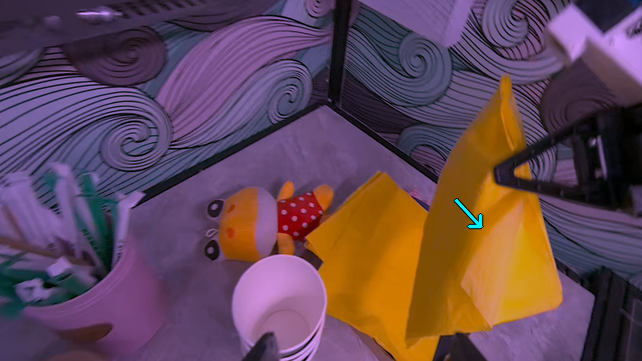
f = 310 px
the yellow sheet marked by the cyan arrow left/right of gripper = right
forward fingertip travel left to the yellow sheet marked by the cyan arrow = 140 mm
